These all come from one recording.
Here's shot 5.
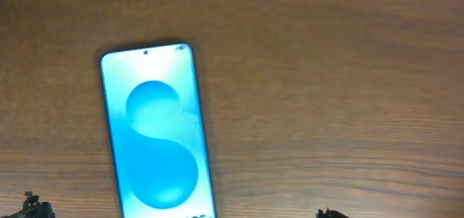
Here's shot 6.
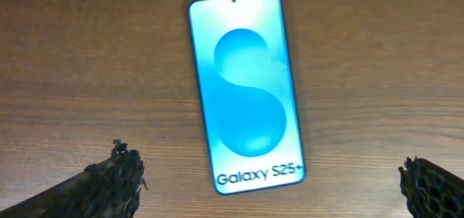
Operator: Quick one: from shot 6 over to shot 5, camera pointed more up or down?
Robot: Up
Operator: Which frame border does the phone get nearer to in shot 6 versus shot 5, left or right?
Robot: Right
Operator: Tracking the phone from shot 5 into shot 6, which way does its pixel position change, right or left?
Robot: Right
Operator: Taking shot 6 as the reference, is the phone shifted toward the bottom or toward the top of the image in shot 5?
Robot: Toward the bottom
